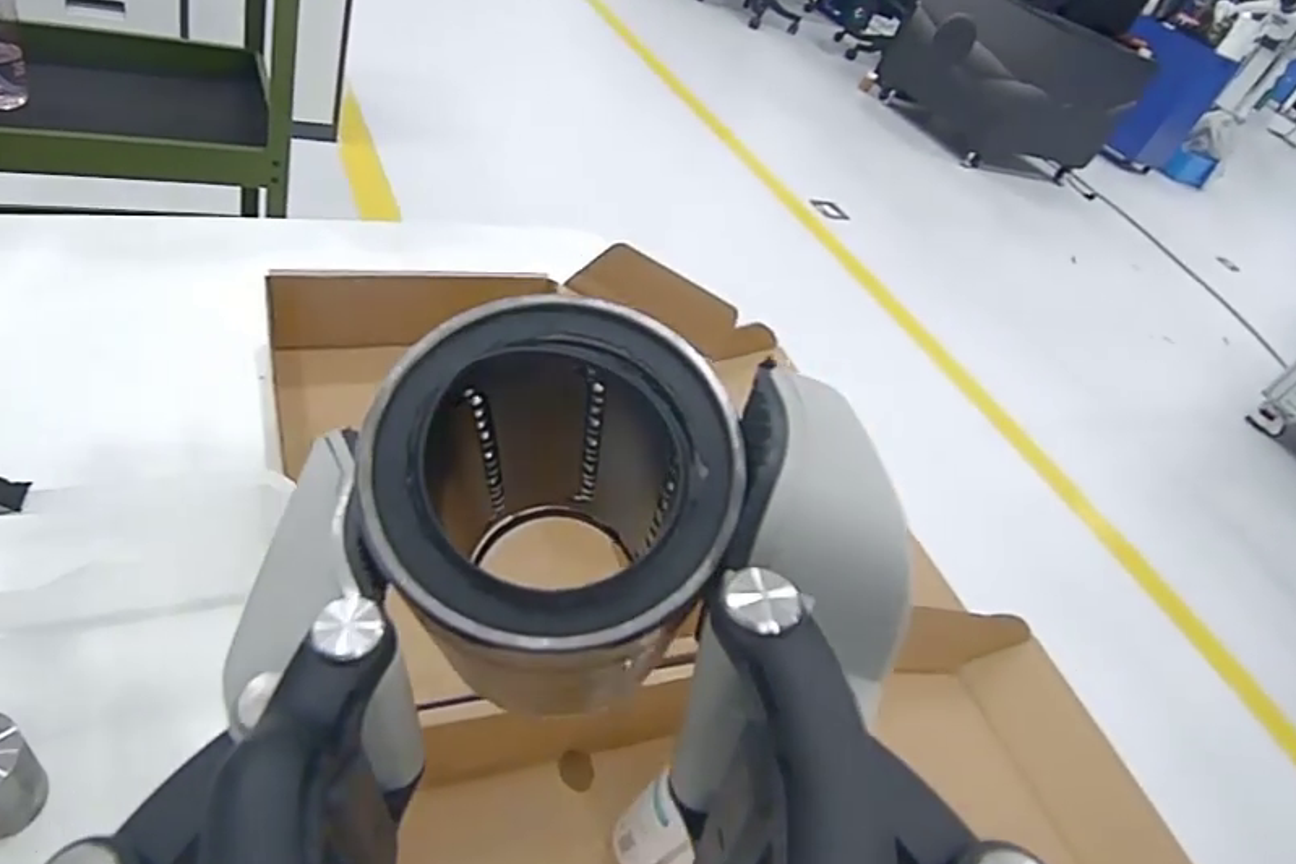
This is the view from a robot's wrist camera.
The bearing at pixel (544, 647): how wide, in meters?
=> 0.052 m.
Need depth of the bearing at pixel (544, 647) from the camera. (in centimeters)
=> 9.7 cm.
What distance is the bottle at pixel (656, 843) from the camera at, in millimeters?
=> 354 mm.
